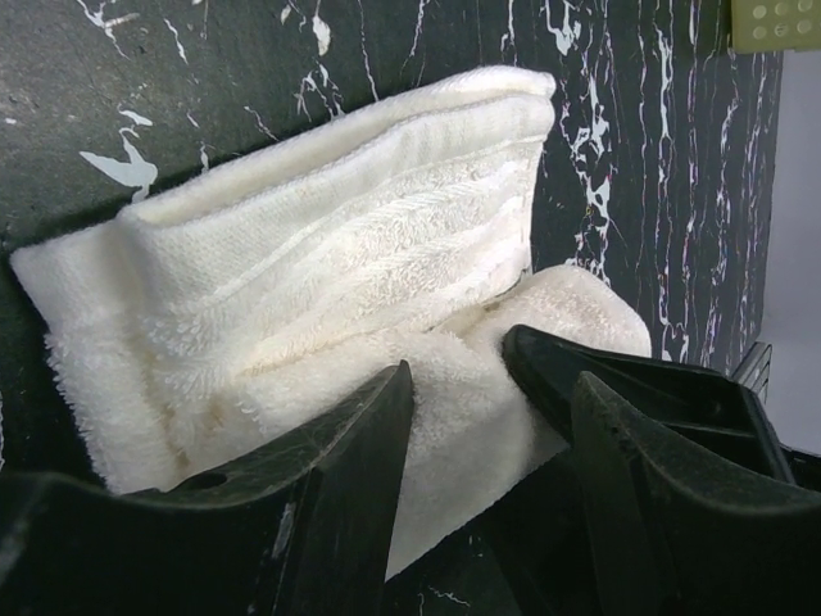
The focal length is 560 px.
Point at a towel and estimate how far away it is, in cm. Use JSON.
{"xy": [329, 262], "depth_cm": 13.7}
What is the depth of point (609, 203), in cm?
30.3
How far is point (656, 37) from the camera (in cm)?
32.7
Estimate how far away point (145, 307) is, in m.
0.11
